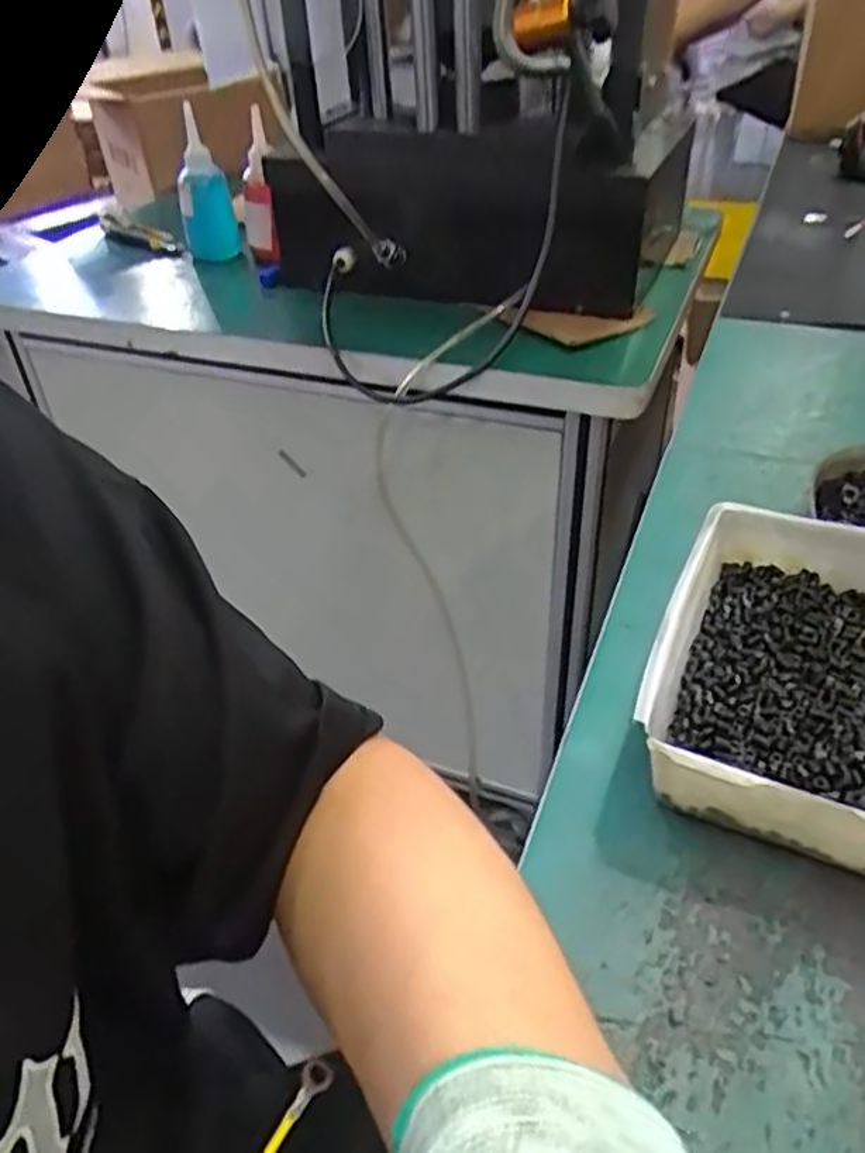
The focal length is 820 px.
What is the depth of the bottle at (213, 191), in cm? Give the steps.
Endpoints: (184, 100), (221, 263)
True size: about 19.8 cm
Size in pixels = sqrt((221 - 184)^2 + (263 - 100)^2) = 167 px
Distance from the camera = focal length * true size / size in pixels = 820 * 19.8 / 167 = 97.2 cm
